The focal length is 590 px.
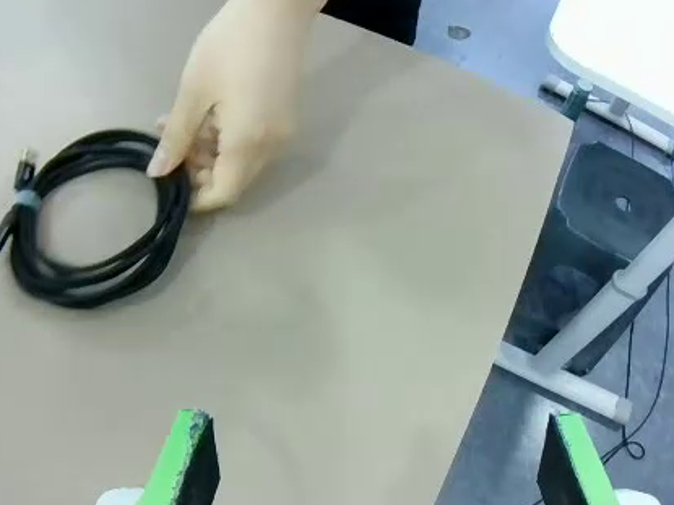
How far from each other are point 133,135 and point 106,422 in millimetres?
209

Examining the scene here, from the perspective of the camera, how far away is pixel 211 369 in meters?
0.340

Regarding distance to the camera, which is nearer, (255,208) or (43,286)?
(43,286)

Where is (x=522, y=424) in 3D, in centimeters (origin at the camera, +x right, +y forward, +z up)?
(41.9, 124.1, -39.0)

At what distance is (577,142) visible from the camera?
1722mm

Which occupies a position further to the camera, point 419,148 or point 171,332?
point 419,148

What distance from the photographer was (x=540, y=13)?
2.046 meters

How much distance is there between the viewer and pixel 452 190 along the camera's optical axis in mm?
424

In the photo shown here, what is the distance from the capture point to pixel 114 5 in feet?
1.667

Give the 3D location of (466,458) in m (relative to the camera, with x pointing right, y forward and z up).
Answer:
(0.282, 1.196, -0.449)

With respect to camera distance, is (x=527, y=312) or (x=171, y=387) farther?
(x=527, y=312)

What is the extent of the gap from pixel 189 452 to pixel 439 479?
239mm

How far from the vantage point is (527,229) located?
1.355 feet

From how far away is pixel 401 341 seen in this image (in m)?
0.360

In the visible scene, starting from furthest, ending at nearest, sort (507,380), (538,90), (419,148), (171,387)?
(538,90), (507,380), (419,148), (171,387)

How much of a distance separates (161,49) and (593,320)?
2.810 feet

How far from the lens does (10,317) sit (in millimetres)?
342

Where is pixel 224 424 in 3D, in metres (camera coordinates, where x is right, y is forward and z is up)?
(-0.065, 0.324, -0.099)

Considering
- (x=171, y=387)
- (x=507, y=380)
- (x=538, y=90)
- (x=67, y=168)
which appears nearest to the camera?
(x=171, y=387)

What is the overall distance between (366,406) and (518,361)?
1.025 meters

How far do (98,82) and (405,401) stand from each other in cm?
35.6

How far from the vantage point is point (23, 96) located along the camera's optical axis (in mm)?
440

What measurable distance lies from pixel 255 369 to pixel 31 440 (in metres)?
0.146
